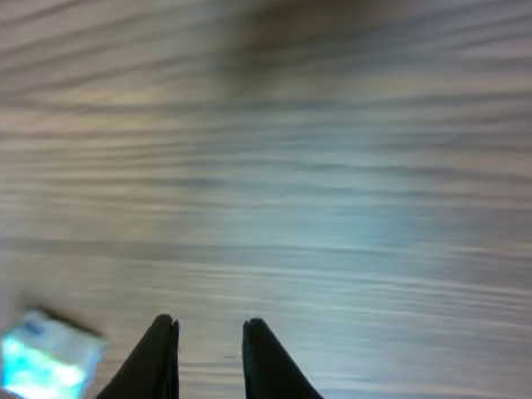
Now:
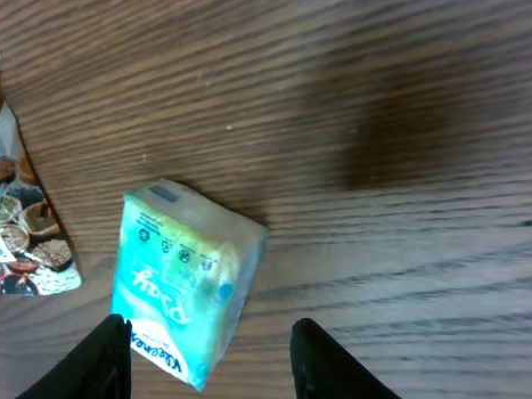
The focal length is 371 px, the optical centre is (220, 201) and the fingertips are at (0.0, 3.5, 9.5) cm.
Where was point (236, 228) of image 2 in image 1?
[81, 347]
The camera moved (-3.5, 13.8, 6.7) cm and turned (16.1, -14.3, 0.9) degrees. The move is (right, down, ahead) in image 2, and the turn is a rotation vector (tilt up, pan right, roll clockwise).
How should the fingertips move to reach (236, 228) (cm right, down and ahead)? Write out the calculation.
In image 1: (81, 347)
Lens distortion: small
Corrected for the turn = (81, 347) rotated by (-16.1, 14.3, -0.9) degrees = (169, 473)
Parallax in y = 473 - 228 = 245 px
Pixels from centre = 473 - 201 = 272 px
Depth = (focal length * move down - pixels from centre * move ahead) / parallax = (371 * 13.8 - 272 * 6.7) / 245 = (5119.8 - 1822.4) / 245 = 3297.4 / 245 = 13.5 cm
Right of the camera = (x - centre x) * depth / focal length = (236 - 220) * 13.5 / 371 = 0.6 cm
Down from the camera = (y - centre y) * depth / focal length = (228 - 201) * 13.5 / 371 = 1.0 cm
From the fingertips = (right, down, depth) - fingertips = (0.6, 1.0, 13.5) - (0.0, 3.5, 9.5) = (0.6, -2.5, 4.0) cm
Between the fingers? no
